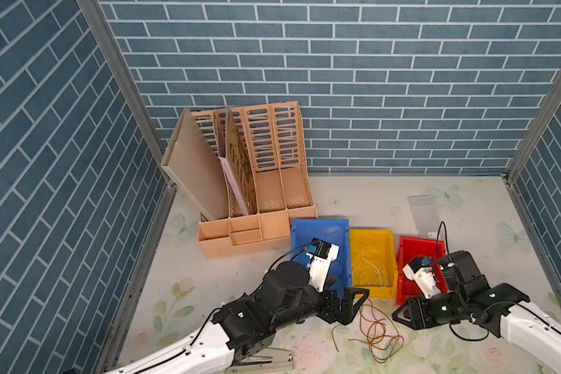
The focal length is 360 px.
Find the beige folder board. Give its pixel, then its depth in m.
(190, 155), 0.990 m
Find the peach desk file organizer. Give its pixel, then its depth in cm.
(271, 140), 111.6 cm
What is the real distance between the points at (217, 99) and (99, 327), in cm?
68.1
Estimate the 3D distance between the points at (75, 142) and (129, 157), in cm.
23.7
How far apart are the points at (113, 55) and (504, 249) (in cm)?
119.0
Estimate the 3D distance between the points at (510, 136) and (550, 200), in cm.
23.7
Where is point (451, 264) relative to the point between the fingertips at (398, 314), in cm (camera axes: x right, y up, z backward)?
7.1, 13.8, 14.5
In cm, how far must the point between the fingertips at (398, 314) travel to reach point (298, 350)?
25.6
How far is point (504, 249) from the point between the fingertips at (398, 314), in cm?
44.8
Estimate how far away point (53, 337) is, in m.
0.731
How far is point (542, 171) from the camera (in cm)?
111.6
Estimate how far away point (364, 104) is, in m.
1.056
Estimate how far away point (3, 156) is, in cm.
61.9
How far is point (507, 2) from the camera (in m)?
0.849
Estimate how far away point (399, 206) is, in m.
1.152
